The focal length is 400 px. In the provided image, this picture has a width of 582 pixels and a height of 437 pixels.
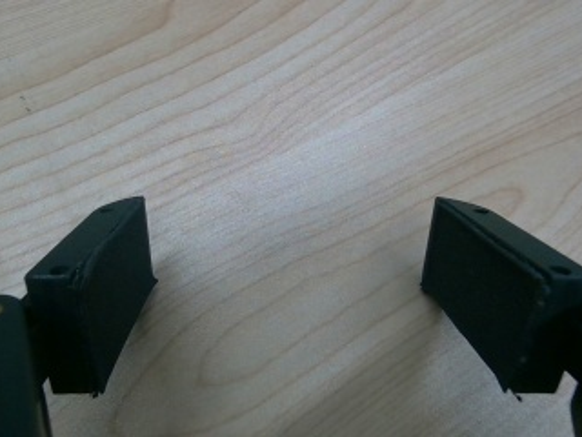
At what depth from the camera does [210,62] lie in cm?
13.5

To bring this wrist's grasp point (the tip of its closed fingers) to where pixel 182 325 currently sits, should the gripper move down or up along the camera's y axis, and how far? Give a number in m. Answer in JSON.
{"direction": "down", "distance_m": 0.020}

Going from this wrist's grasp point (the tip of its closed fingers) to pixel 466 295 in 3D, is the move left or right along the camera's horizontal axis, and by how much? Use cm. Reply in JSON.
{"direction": "right", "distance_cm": 3.4}

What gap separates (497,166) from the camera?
124mm

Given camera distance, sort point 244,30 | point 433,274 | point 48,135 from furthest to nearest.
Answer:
point 244,30 > point 48,135 > point 433,274

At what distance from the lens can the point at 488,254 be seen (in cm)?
7.5

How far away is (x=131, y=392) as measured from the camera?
87mm

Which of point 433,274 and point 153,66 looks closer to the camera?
point 433,274

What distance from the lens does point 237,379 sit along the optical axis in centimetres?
9.0

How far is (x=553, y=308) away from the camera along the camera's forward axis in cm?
6.5

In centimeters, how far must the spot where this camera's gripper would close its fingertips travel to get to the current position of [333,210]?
1.4

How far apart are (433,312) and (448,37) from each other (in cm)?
10.5

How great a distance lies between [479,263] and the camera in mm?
77

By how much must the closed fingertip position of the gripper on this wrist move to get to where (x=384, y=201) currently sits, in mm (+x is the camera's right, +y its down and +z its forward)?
(26, -11, 2)

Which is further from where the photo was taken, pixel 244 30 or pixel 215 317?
pixel 244 30

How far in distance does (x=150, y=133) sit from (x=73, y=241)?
0.059 m

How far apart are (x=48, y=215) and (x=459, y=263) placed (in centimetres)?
10.4

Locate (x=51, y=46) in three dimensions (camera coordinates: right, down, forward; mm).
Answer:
(-86, -62, 133)

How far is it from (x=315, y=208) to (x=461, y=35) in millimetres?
94

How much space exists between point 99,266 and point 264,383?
4.7 centimetres

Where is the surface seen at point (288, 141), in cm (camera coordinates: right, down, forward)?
(-0.1, -2.4, 12.2)

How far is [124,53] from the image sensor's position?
134 millimetres

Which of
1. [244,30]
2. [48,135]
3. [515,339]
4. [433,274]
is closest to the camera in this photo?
[515,339]

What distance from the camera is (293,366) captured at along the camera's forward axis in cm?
9.3

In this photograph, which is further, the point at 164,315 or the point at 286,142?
the point at 286,142

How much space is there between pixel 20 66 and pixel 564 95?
0.186m

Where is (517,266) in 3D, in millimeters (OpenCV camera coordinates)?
(37, 8, 68)
